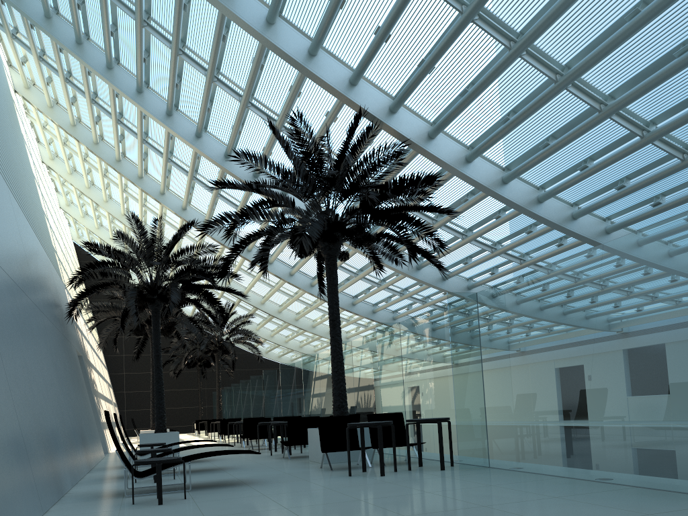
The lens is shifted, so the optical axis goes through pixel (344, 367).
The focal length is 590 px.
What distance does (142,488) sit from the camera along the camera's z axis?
854 centimetres

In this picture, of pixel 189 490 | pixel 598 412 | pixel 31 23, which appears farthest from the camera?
pixel 31 23

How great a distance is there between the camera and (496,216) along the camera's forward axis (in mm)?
14460

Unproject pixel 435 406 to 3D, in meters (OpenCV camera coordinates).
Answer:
(1.61, 0.69, 10.27)

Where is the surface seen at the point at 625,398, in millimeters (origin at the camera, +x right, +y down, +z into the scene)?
(2997, 338, 6244)

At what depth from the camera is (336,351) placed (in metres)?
11.6

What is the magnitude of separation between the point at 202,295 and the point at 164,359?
24942 mm

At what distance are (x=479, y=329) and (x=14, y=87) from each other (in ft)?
67.6

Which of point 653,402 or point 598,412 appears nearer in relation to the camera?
point 653,402

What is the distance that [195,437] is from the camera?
102ft

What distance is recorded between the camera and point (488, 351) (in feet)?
28.4

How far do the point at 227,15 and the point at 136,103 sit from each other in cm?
627

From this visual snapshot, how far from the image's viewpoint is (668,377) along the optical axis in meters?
5.72

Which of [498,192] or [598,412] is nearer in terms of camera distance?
[598,412]

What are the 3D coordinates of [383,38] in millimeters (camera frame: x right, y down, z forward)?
(702, -5770, 10292)

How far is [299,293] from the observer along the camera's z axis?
2563cm

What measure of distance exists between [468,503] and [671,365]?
7.82 feet

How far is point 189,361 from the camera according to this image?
35.1 m

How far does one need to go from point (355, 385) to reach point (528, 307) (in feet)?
22.3

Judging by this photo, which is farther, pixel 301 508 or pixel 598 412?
pixel 598 412

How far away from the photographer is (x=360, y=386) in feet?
45.2

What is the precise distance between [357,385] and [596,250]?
7983mm

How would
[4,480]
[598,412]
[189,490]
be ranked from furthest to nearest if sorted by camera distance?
1. [189,490]
2. [598,412]
3. [4,480]
